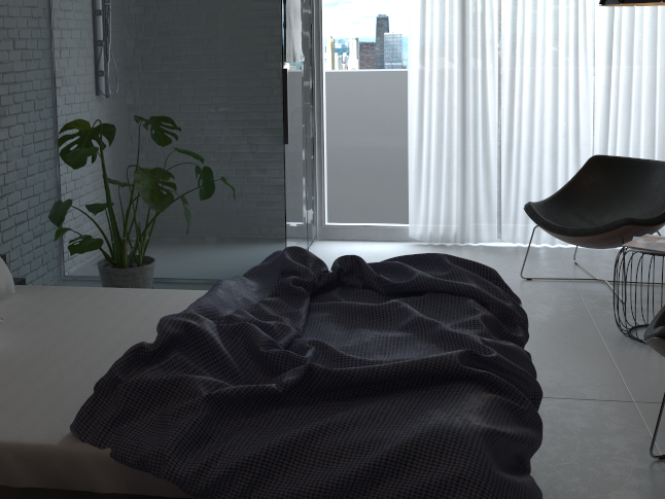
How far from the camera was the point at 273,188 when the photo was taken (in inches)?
208

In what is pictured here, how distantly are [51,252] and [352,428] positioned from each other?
358 cm

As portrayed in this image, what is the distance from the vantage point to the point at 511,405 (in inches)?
97.8

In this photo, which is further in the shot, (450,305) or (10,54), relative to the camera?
(10,54)

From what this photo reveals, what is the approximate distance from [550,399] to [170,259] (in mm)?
2560

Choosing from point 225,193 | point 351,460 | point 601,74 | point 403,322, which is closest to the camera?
point 351,460

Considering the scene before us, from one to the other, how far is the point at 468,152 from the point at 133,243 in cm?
235

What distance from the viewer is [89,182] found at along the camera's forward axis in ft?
17.8

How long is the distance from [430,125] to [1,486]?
437 centimetres

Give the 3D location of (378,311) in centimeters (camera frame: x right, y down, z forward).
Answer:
(15, 20, 300)

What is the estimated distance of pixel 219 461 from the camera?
7.38 ft

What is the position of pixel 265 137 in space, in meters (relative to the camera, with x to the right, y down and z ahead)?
(-0.39, -0.65, 5.22)

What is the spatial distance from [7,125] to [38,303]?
5.29 feet

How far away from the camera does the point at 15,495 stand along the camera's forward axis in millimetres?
2316

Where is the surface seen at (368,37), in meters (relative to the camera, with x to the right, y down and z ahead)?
(0.25, -1.47, 6.24)

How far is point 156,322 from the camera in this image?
10.9 feet

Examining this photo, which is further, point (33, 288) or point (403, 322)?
point (33, 288)

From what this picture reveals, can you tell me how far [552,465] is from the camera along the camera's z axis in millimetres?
3215

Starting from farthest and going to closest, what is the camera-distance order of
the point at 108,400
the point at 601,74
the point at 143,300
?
the point at 601,74, the point at 143,300, the point at 108,400

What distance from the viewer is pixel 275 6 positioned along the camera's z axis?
504 centimetres

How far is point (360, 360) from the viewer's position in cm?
264

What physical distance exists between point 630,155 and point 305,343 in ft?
13.3

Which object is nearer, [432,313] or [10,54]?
[432,313]
